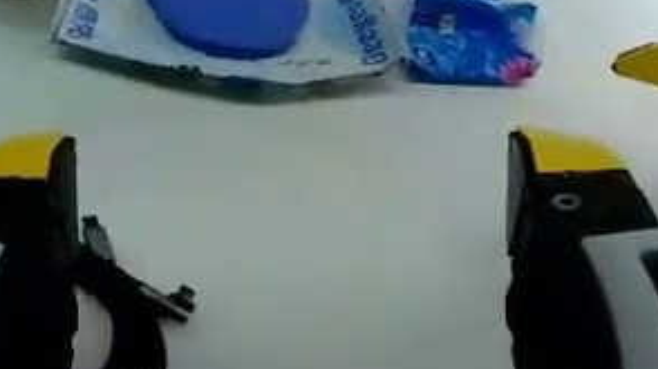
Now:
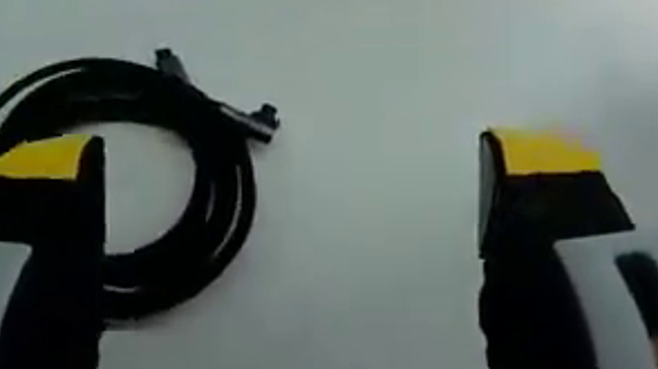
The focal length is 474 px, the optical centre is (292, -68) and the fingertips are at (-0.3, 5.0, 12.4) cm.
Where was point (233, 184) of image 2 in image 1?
[144, 361]
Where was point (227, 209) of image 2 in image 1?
out of view
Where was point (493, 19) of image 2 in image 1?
[433, 200]
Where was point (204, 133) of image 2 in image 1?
[122, 308]
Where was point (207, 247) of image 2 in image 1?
out of view
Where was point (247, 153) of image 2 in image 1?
[160, 333]
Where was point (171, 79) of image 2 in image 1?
[93, 253]
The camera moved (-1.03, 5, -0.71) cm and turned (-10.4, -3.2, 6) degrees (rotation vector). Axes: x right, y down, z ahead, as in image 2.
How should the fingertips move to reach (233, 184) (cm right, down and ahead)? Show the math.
In image 1: (144, 361)
Lens distortion: too large to triangulate
Depth by eye ~ 15.4 cm
Right of the camera ~ -2.1 cm
Down from the camera ~ 9.2 cm
Offset = (right, down, depth) - fingertips = (-2.1, 9.2, 15.4) - (-0.3, 5.0, 12.4) = (-1.8, 4.2, 3.0) cm
Between the fingers? no
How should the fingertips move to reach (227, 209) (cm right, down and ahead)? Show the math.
In image 1: out of view, so can't triangulate
Depth by eye ~ 14.7 cm
Right of the camera ~ -2.3 cm
Down from the camera ~ 9.9 cm
Offset = (right, down, depth) - fingertips = (-2.3, 9.9, 14.7) - (-0.3, 5.0, 12.4) = (-2.0, 4.9, 2.3) cm
Between the fingers? no
